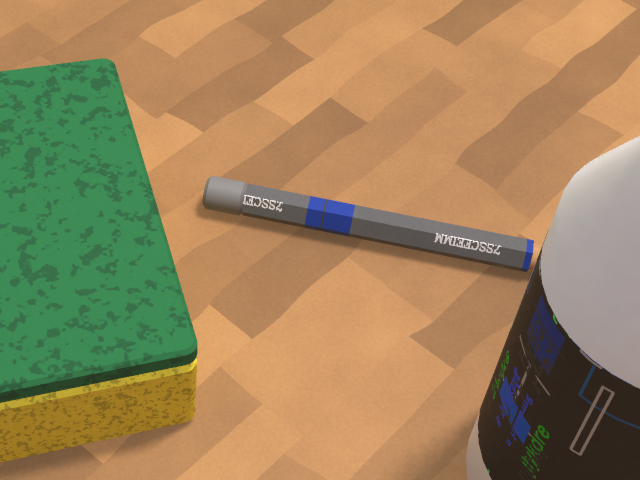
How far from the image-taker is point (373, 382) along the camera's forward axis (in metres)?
0.299

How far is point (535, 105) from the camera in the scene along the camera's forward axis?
375 mm

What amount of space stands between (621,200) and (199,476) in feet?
0.415

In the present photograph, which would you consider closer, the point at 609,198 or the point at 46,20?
the point at 609,198

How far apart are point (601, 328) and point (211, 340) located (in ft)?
0.405

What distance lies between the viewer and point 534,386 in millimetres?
236

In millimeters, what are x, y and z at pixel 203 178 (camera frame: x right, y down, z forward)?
(-34, -18, 340)

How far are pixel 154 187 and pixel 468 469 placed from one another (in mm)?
123

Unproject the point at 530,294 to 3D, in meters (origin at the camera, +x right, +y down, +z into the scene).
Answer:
(0.043, 0.011, 0.234)

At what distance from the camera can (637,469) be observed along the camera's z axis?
0.230m

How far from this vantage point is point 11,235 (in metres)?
0.277

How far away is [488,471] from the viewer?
267 mm

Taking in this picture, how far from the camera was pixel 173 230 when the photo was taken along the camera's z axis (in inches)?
12.81

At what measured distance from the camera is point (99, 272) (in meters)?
0.273

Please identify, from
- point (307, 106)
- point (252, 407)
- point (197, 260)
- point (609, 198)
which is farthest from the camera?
point (307, 106)

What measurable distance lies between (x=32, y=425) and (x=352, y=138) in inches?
5.56

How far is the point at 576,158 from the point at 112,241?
0.156 metres

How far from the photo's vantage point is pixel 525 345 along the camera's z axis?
23.7 centimetres

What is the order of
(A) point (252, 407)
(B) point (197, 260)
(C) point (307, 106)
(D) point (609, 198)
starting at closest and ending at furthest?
(D) point (609, 198)
(A) point (252, 407)
(B) point (197, 260)
(C) point (307, 106)

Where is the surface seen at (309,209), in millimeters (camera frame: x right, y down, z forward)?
(-3, -9, 324)

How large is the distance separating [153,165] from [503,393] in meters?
0.138

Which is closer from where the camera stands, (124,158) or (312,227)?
(124,158)
